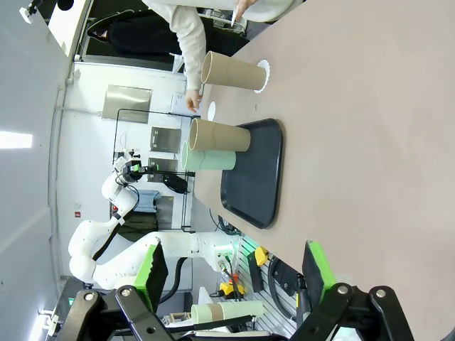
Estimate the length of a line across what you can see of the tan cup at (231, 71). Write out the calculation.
True span: about 17.6 cm
Endpoints: (202, 67), (268, 77)
Span in the image = sqrt((268 - 202)^2 + (77 - 67)^2) = 67 px
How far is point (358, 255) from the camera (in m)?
0.34
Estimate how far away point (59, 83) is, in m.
3.30
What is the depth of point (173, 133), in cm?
438.7
